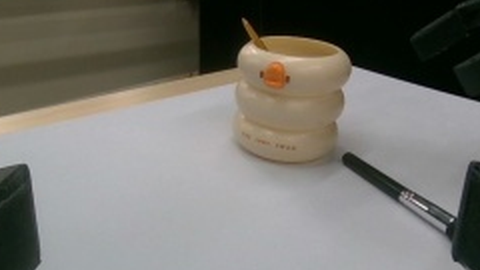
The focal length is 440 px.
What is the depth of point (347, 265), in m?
0.281
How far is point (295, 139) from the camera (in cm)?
38.6
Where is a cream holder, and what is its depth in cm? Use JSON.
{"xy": [289, 95], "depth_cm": 36.8}
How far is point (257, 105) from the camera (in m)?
0.385
